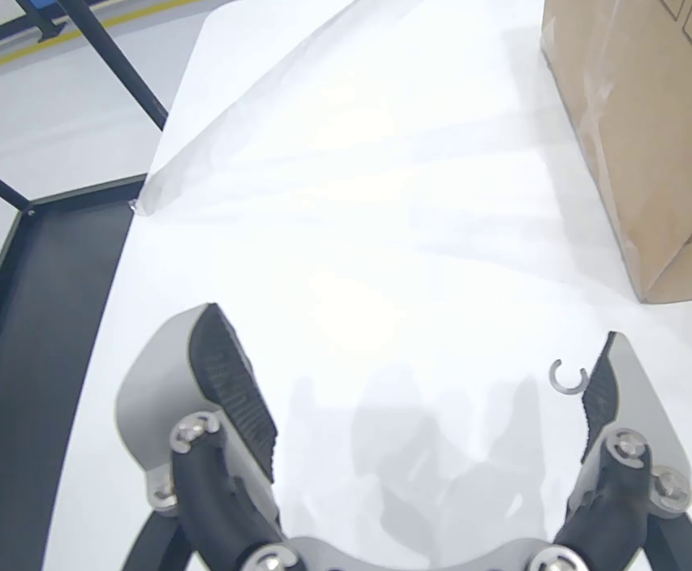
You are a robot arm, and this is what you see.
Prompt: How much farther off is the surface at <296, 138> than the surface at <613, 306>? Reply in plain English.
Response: Taking the surface at <613, 306> as the reference, the surface at <296, 138> is farther away by 13.3 cm.

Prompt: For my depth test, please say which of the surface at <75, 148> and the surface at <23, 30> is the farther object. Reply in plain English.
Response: Of the surface at <75, 148> and the surface at <23, 30>, the one sitting further away is the surface at <23, 30>.

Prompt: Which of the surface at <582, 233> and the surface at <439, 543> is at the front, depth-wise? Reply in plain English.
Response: Between the surface at <582, 233> and the surface at <439, 543>, the one that comes first in depth is the surface at <439, 543>.

